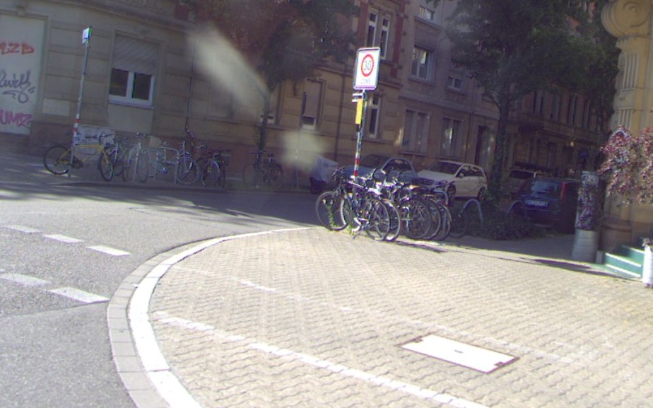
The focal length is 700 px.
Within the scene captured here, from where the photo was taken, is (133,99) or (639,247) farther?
(133,99)

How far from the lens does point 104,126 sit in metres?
21.0

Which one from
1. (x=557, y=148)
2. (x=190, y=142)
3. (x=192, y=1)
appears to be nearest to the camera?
(x=192, y=1)

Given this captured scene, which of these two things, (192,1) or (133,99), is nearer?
(192,1)

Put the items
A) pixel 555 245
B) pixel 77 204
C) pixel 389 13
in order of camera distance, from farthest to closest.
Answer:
1. pixel 389 13
2. pixel 555 245
3. pixel 77 204

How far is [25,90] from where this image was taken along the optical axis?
794 inches

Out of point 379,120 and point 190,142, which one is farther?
point 379,120

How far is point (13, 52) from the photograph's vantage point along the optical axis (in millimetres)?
20052

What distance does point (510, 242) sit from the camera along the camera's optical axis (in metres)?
14.0

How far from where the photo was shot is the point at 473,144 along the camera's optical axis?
126 feet

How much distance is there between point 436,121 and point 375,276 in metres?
27.9

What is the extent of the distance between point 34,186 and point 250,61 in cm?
1169

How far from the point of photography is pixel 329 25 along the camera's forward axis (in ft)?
74.0

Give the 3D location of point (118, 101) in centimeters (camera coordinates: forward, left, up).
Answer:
(2155, 624, 300)

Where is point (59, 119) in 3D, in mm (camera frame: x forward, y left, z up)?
(20139, 7421, 2287)

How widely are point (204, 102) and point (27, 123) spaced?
18.7ft

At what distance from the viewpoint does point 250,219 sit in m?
13.3

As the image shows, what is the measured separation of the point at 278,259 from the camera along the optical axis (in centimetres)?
894

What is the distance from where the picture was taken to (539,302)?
25.0 ft

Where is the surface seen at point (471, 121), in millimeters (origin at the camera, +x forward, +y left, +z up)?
(37931, -8066, 4359)

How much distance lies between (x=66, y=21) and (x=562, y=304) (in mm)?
16876

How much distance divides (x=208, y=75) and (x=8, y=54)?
242 inches

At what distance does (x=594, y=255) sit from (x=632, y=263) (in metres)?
1.09
